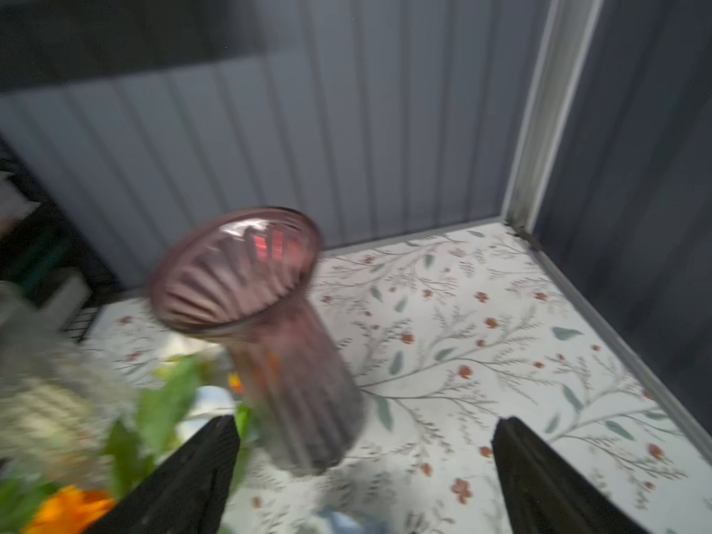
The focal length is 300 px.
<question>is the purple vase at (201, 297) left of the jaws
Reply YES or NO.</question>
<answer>YES</answer>
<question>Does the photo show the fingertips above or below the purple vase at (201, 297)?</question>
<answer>below</answer>
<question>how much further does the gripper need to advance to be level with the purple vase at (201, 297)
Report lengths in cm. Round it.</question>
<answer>9cm</answer>
